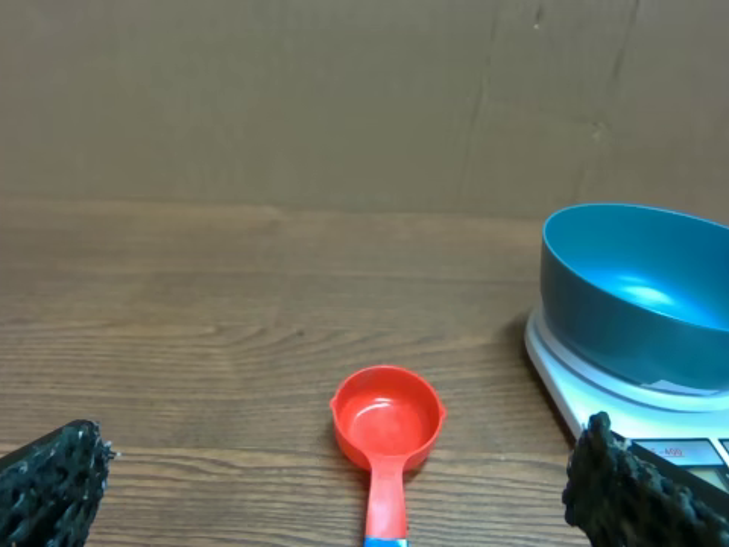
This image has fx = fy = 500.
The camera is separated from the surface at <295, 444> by 30 cm.
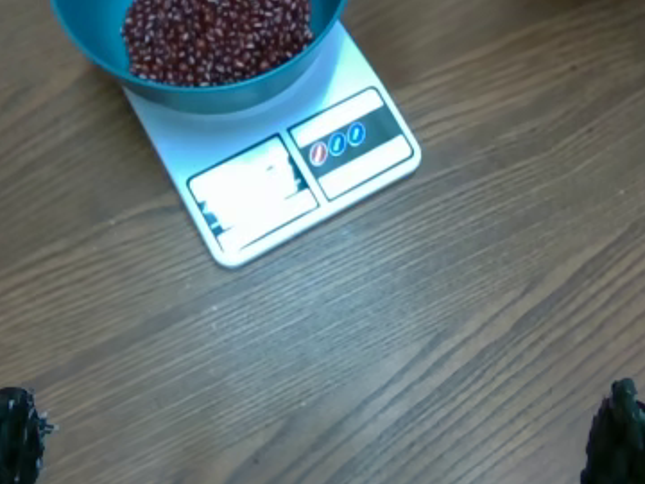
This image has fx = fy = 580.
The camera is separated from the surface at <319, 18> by 36 cm.
